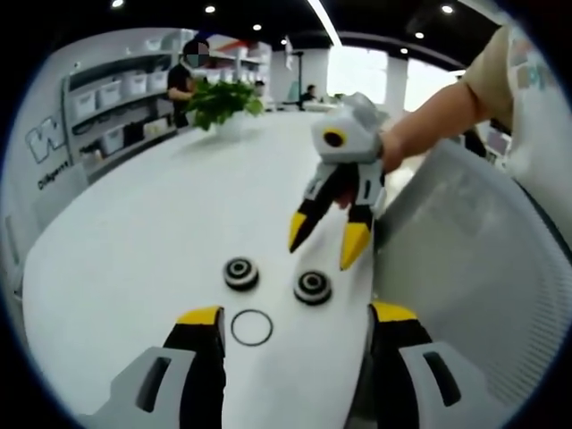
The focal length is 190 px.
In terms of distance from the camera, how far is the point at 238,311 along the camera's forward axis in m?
0.189

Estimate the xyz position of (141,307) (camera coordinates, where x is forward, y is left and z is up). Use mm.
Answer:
(171, 199, -114)

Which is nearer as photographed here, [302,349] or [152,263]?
[302,349]

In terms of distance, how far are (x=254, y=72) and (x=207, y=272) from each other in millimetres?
4255

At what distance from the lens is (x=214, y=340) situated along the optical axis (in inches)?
2.76

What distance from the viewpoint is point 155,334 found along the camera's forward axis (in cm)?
14.7

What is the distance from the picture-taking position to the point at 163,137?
6.572 feet

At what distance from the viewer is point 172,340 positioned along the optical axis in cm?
6.1

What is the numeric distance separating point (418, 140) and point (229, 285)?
0.345 metres

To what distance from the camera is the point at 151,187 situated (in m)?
0.436

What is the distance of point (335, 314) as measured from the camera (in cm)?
18.8

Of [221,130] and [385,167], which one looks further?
[221,130]

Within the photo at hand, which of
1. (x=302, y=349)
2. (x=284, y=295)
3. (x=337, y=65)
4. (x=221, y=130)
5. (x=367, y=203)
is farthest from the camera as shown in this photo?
(x=337, y=65)

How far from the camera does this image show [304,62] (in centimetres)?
380.2

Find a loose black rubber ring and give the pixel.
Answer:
(251,314)

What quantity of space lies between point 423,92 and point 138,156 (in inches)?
230.53

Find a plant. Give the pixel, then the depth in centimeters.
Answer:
[219,98], 60.7 centimeters

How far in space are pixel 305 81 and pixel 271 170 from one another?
16.806ft

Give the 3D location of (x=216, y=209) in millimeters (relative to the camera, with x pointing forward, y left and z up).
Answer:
(341, 145, 20)
